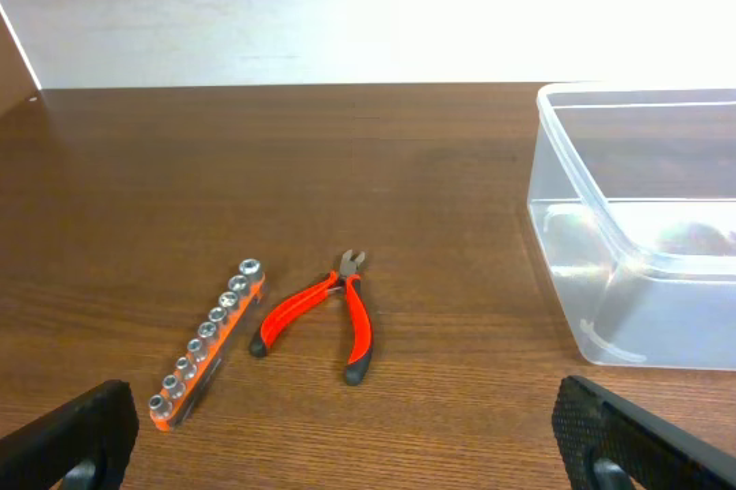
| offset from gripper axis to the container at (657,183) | 25.0 cm right, then 3.9 cm down |
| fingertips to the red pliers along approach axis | 20.2 cm |
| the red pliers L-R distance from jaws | 0.4 cm left |
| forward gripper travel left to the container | 27.1 cm |
